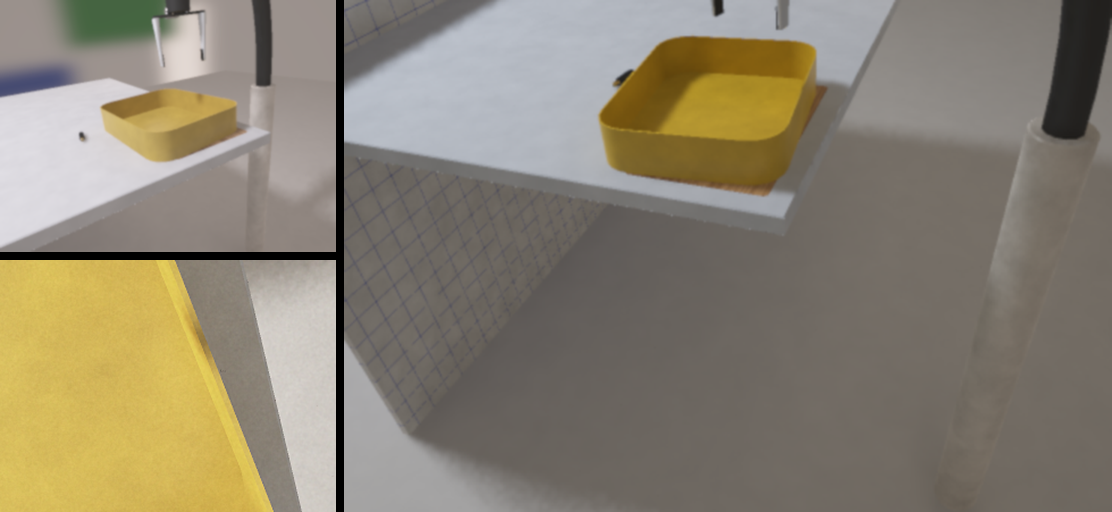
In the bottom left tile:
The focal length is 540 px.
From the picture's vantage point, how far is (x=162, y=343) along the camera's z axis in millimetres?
286

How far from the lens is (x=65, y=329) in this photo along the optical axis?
275mm

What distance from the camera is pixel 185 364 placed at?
0.959 feet

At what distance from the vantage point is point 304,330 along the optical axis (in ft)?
4.095

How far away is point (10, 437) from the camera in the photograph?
0.292 meters

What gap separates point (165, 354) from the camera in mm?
288

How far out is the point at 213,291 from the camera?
0.284 meters

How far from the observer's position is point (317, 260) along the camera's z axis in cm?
119.5

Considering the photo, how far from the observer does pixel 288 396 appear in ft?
4.271
